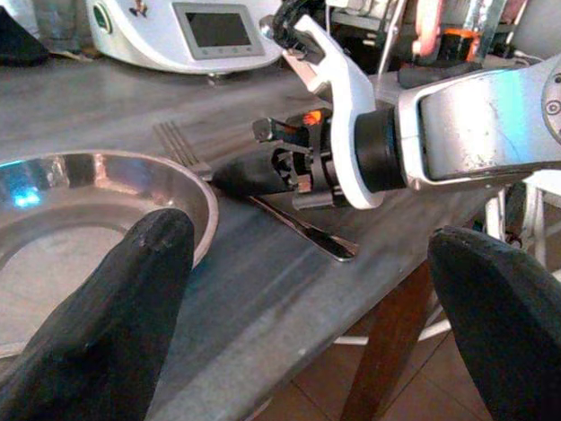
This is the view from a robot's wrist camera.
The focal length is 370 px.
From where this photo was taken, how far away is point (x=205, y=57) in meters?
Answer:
0.492
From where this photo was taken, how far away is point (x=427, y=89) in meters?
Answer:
0.173
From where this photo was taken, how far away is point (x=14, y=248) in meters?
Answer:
0.198
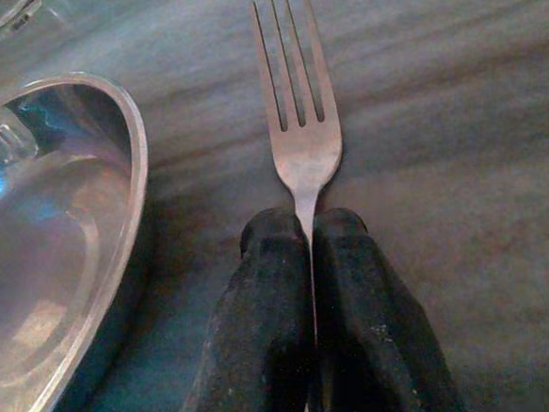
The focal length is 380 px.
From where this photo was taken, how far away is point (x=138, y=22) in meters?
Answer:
0.236
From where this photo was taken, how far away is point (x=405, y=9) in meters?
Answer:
0.139
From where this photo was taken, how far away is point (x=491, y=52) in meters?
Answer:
0.116
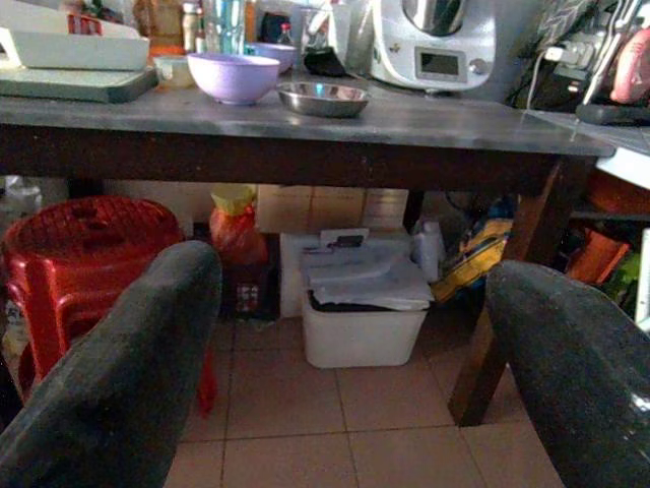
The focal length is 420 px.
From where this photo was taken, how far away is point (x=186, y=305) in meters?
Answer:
0.078
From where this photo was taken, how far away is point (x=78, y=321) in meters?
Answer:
0.691
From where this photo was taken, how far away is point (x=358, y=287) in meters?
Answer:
1.027
